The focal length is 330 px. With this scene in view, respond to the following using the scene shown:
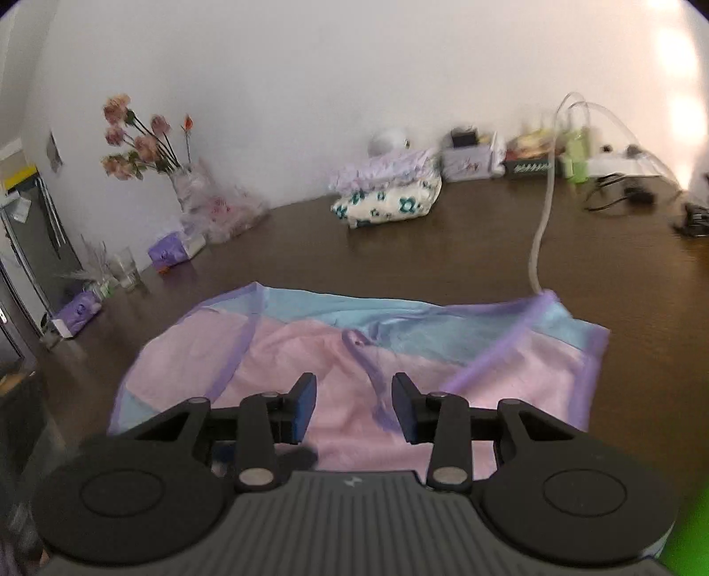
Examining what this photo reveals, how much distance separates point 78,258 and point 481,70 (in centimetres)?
329.4

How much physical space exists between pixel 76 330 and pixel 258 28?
931 mm

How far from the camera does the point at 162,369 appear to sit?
351 mm

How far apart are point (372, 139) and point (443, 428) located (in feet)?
2.42

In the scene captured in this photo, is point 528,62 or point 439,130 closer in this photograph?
point 528,62

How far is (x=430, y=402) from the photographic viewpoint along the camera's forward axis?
9.8 centimetres

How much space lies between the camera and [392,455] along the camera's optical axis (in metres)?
0.18

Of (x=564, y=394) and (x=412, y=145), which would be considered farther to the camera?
(x=412, y=145)

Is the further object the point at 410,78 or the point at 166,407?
the point at 410,78

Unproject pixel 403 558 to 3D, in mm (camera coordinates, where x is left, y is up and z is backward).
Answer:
(-7, -35, -35)

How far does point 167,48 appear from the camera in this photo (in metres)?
0.70

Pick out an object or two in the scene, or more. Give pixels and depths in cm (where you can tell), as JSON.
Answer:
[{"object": "glass", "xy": [126, 266]}, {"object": "flower vase", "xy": [186, 186], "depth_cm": 91.4}, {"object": "white cable", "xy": [539, 239]}]

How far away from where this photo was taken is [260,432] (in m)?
0.07

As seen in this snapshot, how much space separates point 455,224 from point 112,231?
1984mm

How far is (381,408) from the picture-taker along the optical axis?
8.41 inches

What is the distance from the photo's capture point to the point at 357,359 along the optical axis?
0.26 meters

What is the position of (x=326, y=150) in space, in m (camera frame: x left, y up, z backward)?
(0.074, 0.388, -0.776)

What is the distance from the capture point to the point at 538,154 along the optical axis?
0.51 m
